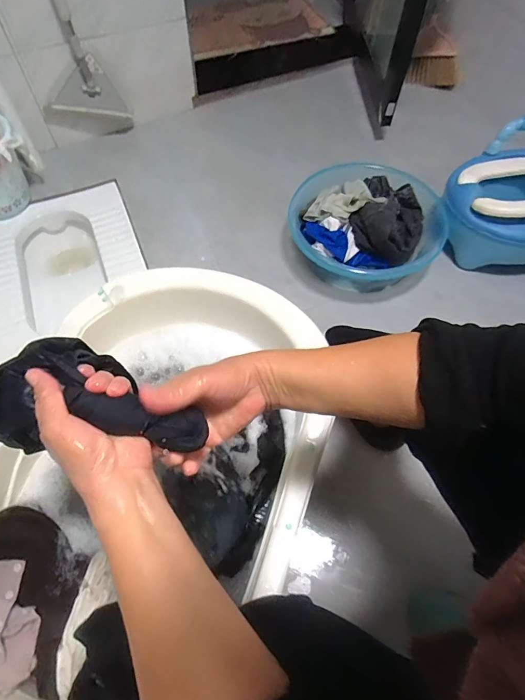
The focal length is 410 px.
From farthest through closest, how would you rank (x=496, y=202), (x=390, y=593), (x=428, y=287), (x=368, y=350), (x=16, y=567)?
(x=428, y=287)
(x=496, y=202)
(x=390, y=593)
(x=16, y=567)
(x=368, y=350)

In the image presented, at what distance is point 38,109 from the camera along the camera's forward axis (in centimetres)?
120.4

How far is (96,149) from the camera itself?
1.333 meters

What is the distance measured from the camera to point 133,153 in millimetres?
1372

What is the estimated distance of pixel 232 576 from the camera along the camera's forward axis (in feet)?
2.189

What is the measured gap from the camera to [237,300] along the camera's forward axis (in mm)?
784

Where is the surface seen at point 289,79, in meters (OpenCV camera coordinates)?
(0.091, -0.924, 1.390)

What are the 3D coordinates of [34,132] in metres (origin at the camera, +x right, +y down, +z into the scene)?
(-0.707, -0.673, 1.239)

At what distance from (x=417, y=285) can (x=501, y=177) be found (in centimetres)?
31.8

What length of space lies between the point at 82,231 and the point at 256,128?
0.687 metres

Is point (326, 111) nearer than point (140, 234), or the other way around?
point (140, 234)

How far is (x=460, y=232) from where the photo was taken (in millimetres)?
1001

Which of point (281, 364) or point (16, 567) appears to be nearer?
point (281, 364)

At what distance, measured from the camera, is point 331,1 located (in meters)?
1.683

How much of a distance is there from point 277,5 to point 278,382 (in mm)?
1912

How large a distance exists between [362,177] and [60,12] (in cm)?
88.7

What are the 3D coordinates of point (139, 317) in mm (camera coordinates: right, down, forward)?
(-242, -66, 800)

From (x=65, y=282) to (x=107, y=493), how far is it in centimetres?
101.4

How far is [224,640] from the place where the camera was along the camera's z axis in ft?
0.884

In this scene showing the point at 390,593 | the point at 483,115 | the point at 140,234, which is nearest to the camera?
the point at 390,593

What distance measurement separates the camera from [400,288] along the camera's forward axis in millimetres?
1032

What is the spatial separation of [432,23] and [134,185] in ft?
3.478
